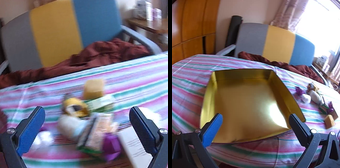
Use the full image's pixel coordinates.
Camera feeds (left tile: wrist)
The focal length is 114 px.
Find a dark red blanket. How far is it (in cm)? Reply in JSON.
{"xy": [98, 54], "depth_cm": 59.9}
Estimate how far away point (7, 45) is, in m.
0.853
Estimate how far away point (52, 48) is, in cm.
89.5
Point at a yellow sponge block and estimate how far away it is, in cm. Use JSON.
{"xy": [93, 88], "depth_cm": 32.8}
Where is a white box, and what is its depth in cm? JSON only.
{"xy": [132, 147], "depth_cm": 15.8}
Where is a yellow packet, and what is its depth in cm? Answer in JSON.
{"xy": [74, 108], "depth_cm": 26.9}
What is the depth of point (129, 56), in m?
0.593
